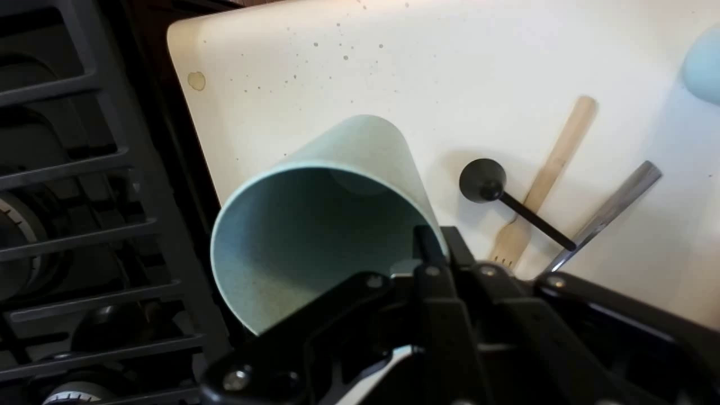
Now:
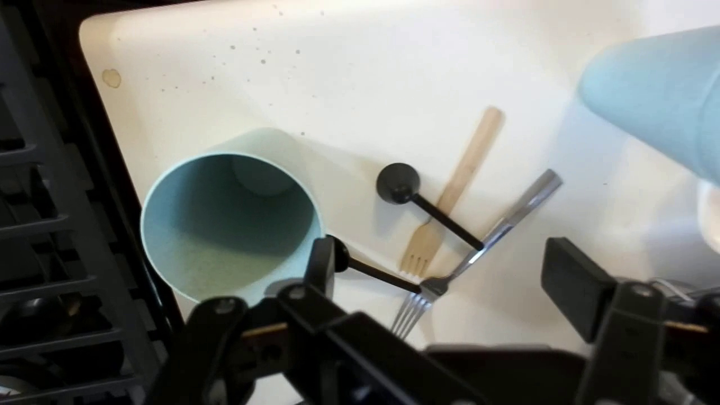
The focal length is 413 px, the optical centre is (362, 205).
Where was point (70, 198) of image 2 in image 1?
[157, 201]
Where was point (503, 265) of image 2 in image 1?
[593, 267]
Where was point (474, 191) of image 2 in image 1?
[565, 186]
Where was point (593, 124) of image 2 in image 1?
[698, 110]
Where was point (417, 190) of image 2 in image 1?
[504, 186]
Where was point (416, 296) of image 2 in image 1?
hidden
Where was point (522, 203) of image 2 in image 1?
[617, 199]
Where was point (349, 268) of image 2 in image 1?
hidden
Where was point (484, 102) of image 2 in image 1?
[575, 91]
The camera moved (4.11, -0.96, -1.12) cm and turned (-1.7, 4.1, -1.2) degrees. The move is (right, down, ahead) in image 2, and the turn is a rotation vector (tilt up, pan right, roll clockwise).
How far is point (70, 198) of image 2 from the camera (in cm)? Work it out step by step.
Same point in image 1: (157, 201)
Lens distortion: small
Corrected for the turn = (157, 201) rotated by (1.7, -4.1, 1.2) degrees = (119, 184)
Disparity in x = 119 − 70 = 49 px
Pixels from centre = 119 − 362 = -243 px
Depth = (focal length × move right − pixels from centre × move ahead) ÷ disparity = (413 × 4.11 − (-243) × (-1.12)) ÷ 49 = (1697.43 − 272.16) ÷ 49 = 1425.27 ÷ 49 = 29.1 cm
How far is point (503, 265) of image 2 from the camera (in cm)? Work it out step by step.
Same point in image 1: (593, 267)
Lens distortion: small
Corrected for the turn = (593, 267) rotated by (1.7, -4.1, 1.2) degrees = (554, 257)
Disparity in x = 554 − 503 = 51 px
Pixels from centre = 554 − 362 = 192 px
Depth = (focal length × move right − pixels from centre × move ahead) ÷ disparity = (413 × 4.11 − 192 × (-1.12)) ÷ 51 = (1697.43 − (-215.04)) ÷ 51 = 1912.47 ÷ 51 = 37.5 cm
